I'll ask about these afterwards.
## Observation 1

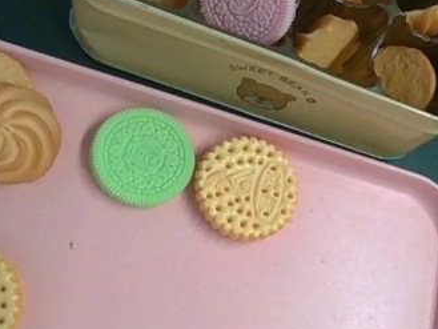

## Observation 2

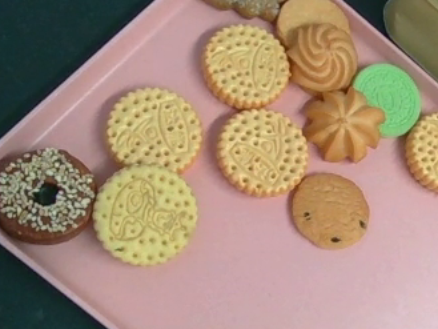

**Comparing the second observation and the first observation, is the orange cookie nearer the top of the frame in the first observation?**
no

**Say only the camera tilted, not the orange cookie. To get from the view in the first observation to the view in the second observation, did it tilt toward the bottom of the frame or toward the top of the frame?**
toward the bottom of the frame

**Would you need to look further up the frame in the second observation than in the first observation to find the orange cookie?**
yes

